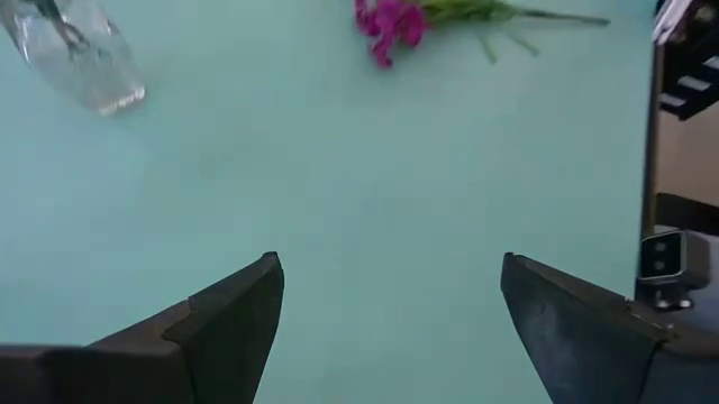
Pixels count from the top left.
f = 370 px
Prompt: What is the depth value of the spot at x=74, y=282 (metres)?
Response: roughly 0.293 metres

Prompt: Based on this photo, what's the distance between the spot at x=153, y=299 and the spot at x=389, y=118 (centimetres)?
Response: roughly 27.3 centimetres

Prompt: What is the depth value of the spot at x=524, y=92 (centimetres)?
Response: roughly 40.9 centimetres

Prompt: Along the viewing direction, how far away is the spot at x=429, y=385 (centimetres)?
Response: roughly 29.8 centimetres

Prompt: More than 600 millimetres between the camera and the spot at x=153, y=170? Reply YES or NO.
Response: NO

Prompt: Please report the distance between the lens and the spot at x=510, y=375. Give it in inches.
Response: roughly 12.1 inches

